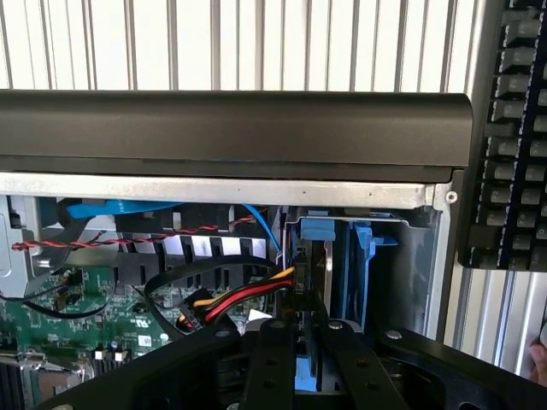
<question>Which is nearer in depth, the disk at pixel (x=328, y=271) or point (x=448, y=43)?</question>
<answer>The disk at pixel (x=328, y=271).</answer>
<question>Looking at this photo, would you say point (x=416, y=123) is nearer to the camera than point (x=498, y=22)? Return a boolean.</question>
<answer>True</answer>
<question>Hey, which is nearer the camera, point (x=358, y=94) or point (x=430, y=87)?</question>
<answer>Point (x=358, y=94).</answer>
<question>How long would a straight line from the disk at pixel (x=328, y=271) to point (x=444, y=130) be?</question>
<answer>85 mm.</answer>
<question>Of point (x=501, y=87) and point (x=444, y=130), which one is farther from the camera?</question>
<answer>Point (x=501, y=87).</answer>
